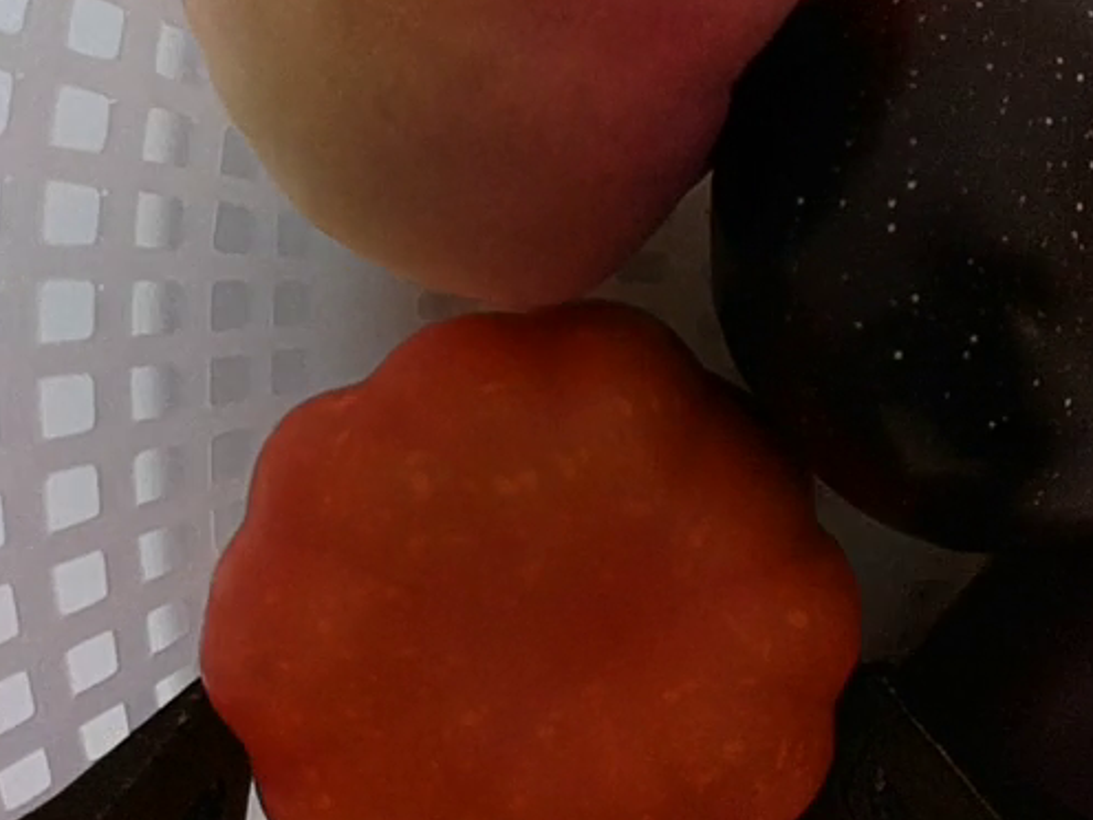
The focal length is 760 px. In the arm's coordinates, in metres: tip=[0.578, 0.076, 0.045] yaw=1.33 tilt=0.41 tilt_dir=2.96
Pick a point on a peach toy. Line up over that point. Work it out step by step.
Peach toy: pixel (518, 7)
Where the gripper would land: (541, 725)
Gap right in the picture ≈ 0.001 m
Gap up in the picture ≈ 0.081 m
Picture right, in the arm's axes = (cos(yaw), sin(yaw)) = (cos(1.33), sin(1.33)) = (0.238, 0.971)
Picture up, in the arm's axes = (-sin(yaw), cos(yaw)) = (-0.971, 0.238)
Move = gap right × picture right + gap up × picture up = 0.001 × (0.238, 0.971) + 0.081 × (-0.971, 0.238) = (-0.078, 0.020) m
Goal = tip + move = (0.578, 0.076) + (-0.078, 0.020) = (0.500, 0.096) m
Length of the move = √((-0.078)² + 0.020²) = 0.081 m
Lined up before the move (within 0.02 m)? 0.081 ≥ 0.02, so no
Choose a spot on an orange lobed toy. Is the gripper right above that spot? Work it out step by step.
Orange lobed toy: pixel (540, 602)
Where the gripper would land: (541, 725)
Gap right in the picture ≈ 0.001 m
Gap up in the picture ≈ 0.022 m
Picture right, in the arm's axes = (cos(yaw), sin(yaw)) = (cos(1.33), sin(1.33)) = (0.238, 0.971)
Picture up, in the arm's axes = (-sin(yaw), cos(yaw)) = (-0.971, 0.238)
Move = gap right × picture right + gap up × picture up = 0.001 × (0.238, 0.971) + 0.022 × (-0.971, 0.238) = (-0.021, 0.006) m
Goal = tip + move = (0.578, 0.076) + (-0.021, 0.006) = (0.557, 0.082) m
Length of the move = √((-0.021)² + 0.006²) = 0.022 m
Lined up (within 0.02 m)? 0.022 ≥ 0.02, so no
